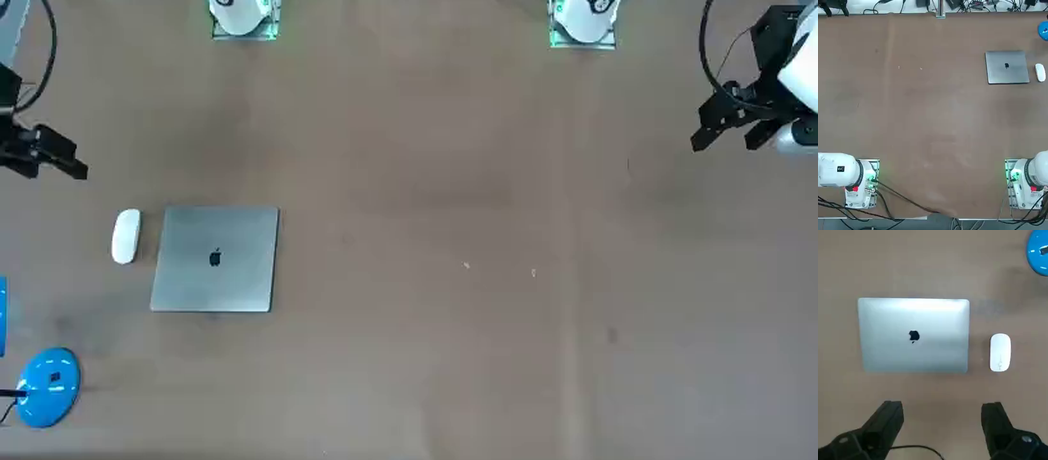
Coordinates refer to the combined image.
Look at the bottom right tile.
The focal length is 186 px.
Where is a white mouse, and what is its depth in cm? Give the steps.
Pixel: (1000, 352)
Edges: (1000, 333), (1000, 371)
Apparent size = 371 - 333 = 38 px
Real size: about 11.1 cm
Distance from the camera = focal length * real size / apparent size = 186 * 11.1 / 38 = 54.3 cm
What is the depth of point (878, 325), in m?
0.513
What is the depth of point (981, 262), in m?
0.496
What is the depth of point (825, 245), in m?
0.478
